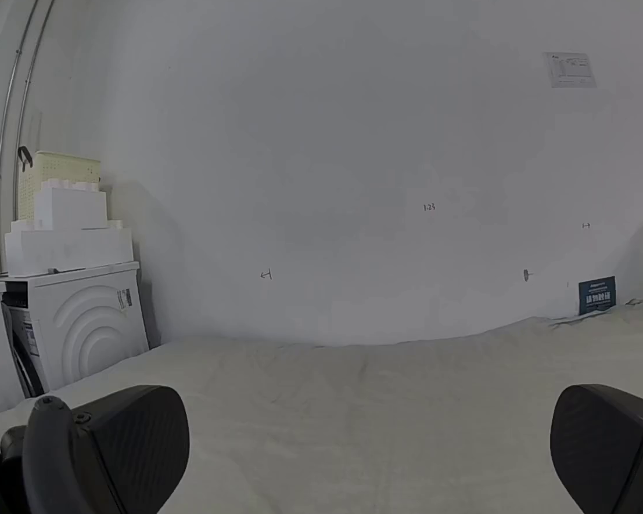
The point at (585, 123) vs the point at (308, 466): is the first one farther from the camera? Answer: Yes
How much distance lies between the point at (418, 452) and the point at (598, 410), point to point? Answer: 54.1cm
Tell me the distance from the camera to the point at (418, 452). Answer: 49.6cm
